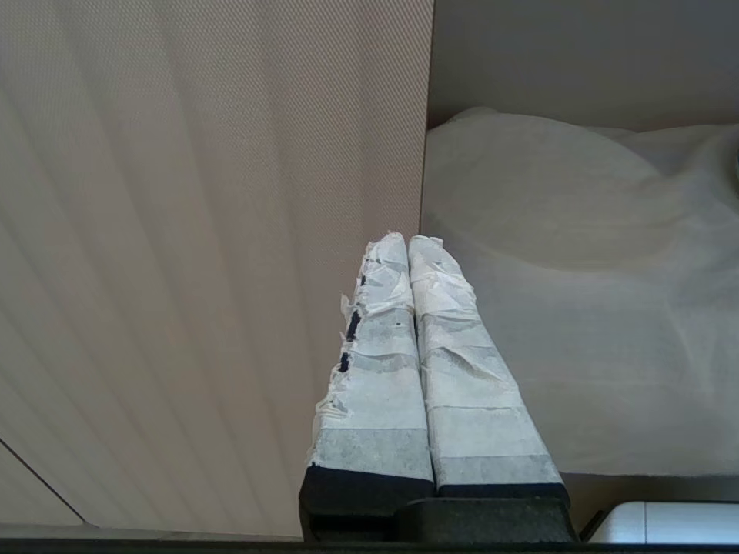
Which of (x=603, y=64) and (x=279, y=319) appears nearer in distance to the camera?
(x=279, y=319)

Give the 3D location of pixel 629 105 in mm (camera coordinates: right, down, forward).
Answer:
(302, -200, 581)

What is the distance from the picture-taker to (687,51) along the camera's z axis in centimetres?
54.1

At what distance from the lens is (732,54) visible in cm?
53.8

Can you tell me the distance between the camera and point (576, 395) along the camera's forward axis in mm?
385

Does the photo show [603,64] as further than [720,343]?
Yes

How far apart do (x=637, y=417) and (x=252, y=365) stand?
31.5 centimetres

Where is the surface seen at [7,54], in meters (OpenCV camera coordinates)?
(-0.156, -0.096, 0.212)

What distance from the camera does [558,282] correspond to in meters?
0.36

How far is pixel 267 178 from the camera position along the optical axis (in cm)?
25.0

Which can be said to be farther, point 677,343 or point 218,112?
point 677,343

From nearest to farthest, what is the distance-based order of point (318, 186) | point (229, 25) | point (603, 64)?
point (229, 25)
point (318, 186)
point (603, 64)

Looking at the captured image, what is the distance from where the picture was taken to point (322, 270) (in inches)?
11.44

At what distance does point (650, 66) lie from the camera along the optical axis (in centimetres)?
55.2

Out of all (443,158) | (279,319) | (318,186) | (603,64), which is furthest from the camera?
(603,64)

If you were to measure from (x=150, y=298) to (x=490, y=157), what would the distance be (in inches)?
12.08

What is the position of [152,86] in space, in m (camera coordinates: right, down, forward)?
(-0.096, -0.085, 0.220)

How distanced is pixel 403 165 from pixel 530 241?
17.4 cm

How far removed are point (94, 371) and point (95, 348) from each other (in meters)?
0.03

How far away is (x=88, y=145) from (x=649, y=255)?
38.2 cm

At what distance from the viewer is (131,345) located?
0.33 m

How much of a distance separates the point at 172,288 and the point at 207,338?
4.5cm

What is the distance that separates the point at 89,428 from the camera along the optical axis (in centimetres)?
40.0
